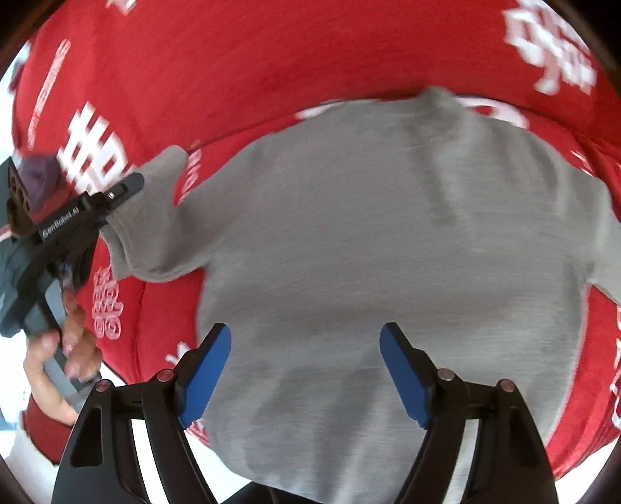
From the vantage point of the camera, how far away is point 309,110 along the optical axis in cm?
27.7

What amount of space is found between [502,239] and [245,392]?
11.17 inches

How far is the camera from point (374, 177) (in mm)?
214

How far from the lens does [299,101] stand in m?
0.260

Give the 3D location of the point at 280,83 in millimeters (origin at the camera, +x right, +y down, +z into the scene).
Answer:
(-29, -216, 226)

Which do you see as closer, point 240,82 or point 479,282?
point 479,282

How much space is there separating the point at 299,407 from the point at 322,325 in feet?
0.268

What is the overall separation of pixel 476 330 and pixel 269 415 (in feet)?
0.668

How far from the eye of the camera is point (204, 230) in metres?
0.272

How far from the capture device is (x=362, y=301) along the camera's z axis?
0.190 meters

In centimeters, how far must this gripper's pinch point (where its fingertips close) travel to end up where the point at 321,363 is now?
7.9

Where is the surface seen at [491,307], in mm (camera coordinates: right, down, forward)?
(149, 36, 146)

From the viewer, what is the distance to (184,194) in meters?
0.359

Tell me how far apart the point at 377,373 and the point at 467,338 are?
0.255ft

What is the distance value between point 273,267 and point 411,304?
0.130 meters

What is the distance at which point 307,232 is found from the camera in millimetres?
224

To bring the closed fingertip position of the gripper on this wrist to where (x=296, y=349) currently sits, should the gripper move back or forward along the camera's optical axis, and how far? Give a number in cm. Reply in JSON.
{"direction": "forward", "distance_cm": 7.2}

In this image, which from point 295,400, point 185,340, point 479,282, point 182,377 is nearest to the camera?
point 182,377

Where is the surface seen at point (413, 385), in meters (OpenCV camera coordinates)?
(0.041, 0.046, 0.074)

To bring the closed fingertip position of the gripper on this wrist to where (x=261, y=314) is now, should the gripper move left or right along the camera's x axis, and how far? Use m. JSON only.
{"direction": "left", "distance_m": 0.042}

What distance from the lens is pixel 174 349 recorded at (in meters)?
0.274

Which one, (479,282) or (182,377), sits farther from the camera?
(479,282)

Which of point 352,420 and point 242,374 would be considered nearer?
point 352,420

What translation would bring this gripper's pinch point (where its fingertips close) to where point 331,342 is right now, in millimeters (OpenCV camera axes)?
(21, 30, 62)

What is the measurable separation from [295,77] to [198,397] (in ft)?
0.997

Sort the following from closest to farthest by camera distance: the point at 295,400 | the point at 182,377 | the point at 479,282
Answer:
the point at 182,377 < the point at 479,282 < the point at 295,400

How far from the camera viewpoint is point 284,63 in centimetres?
19.6
